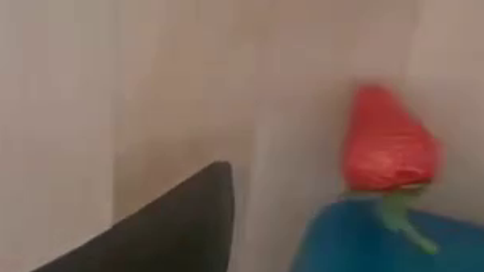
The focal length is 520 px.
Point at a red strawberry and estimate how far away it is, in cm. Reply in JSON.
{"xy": [393, 152], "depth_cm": 16.2}
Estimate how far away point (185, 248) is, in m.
0.08
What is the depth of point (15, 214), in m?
0.19
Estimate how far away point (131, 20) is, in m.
0.17
